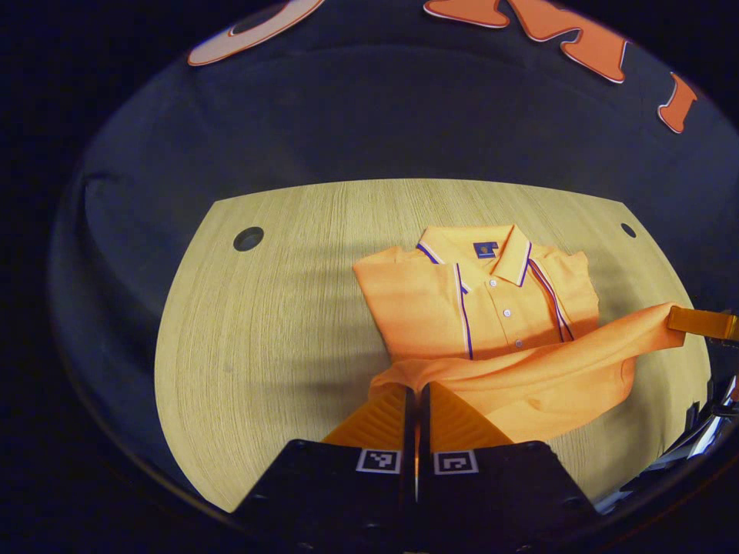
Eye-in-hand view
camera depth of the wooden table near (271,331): 0.279 meters
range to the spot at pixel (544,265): 0.308 meters
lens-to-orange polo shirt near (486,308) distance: 0.276 meters
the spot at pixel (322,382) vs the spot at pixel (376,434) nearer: The spot at pixel (376,434)
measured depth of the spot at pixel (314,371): 0.250 meters
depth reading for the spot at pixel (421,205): 0.391 meters
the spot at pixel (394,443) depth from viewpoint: 0.080 meters
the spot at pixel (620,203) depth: 0.399 meters
